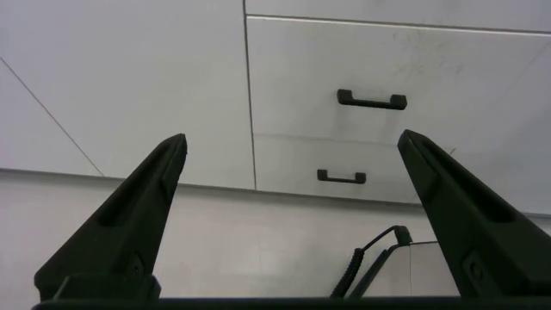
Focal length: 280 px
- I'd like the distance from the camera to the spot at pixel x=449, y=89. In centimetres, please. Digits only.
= 40.1
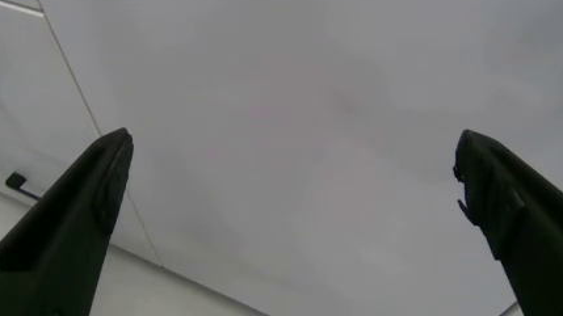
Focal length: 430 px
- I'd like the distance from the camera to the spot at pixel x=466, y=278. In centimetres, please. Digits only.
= 35.5
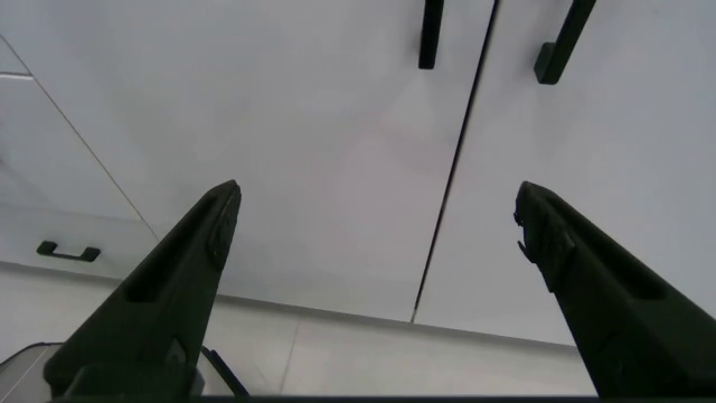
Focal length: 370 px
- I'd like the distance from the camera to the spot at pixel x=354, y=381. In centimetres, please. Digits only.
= 66.3
